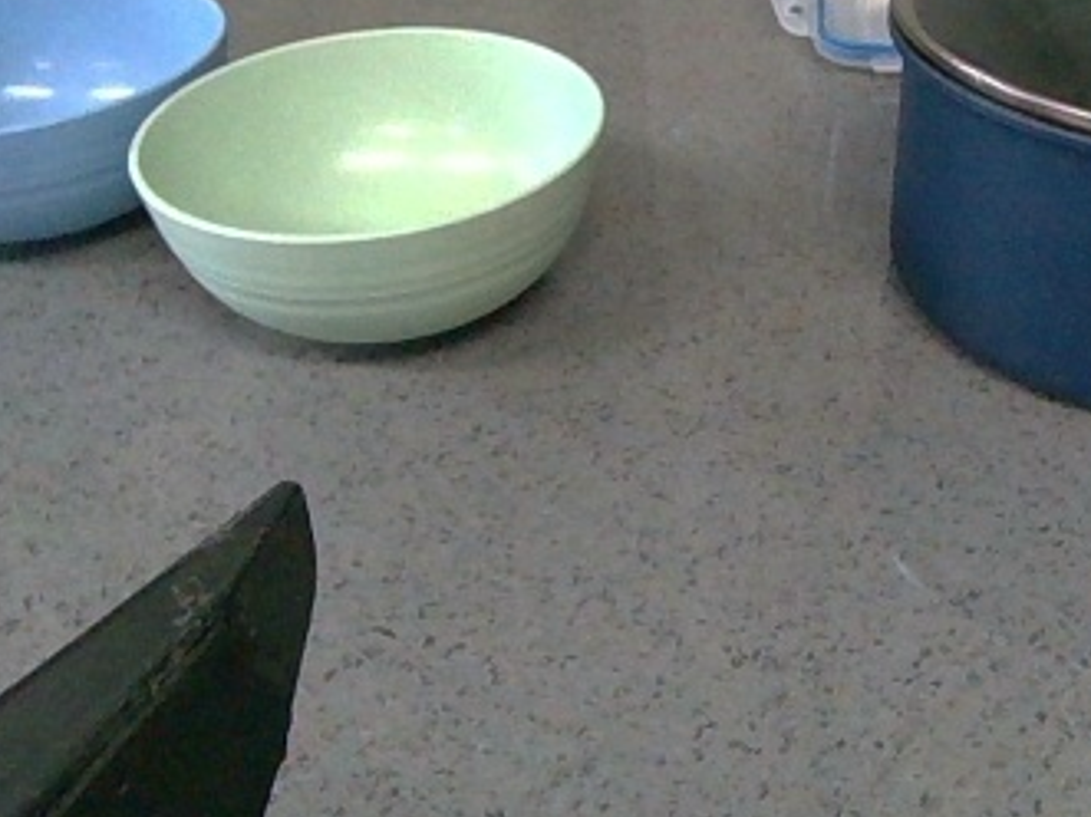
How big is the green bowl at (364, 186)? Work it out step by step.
True size: about 12.8 cm
Edges: (136, 184), (588, 184)
Size in the image = 588 - 136 = 452 px
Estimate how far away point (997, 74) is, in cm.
33.5
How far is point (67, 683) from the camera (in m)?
0.07
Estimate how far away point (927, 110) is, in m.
0.36
